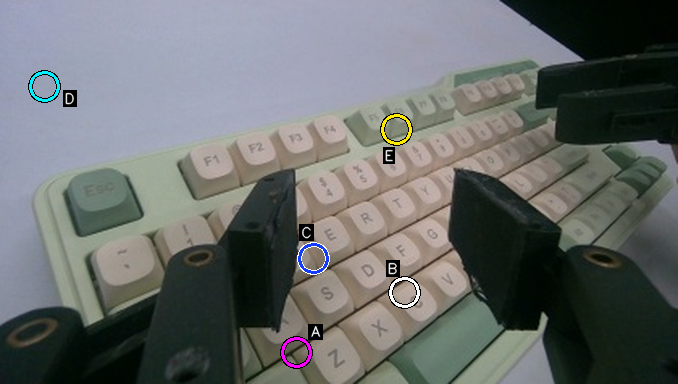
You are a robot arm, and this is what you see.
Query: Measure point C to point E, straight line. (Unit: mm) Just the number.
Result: 91
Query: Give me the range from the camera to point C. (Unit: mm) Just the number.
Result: 130
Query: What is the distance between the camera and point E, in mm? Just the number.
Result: 187
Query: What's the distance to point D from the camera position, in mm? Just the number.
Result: 183
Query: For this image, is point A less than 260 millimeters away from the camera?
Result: Yes.
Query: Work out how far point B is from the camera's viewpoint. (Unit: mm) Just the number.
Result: 131
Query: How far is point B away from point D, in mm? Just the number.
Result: 209
